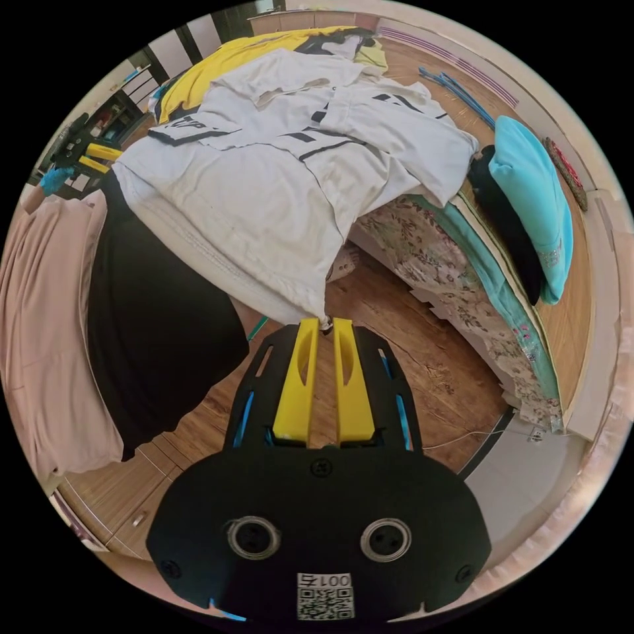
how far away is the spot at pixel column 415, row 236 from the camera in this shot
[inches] 13 in
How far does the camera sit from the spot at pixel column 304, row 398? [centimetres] 7 cm
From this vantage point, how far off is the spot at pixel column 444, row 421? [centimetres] 75 cm
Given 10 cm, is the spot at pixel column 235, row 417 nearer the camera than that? Yes
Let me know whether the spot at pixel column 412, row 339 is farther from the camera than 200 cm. No
